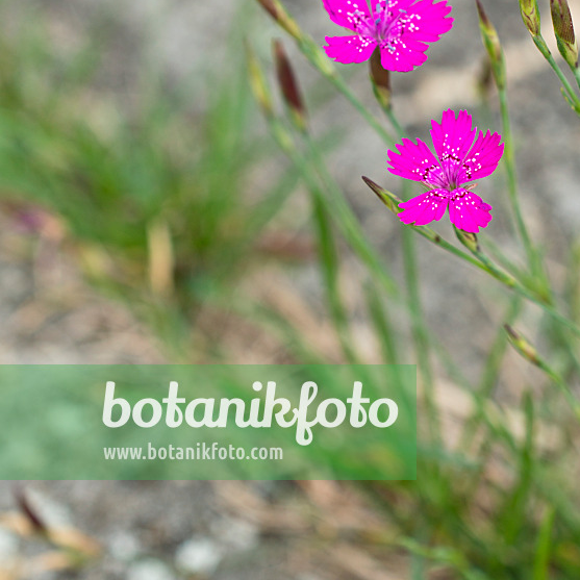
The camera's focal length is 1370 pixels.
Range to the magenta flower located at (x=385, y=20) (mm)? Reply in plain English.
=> Around 177 millimetres.
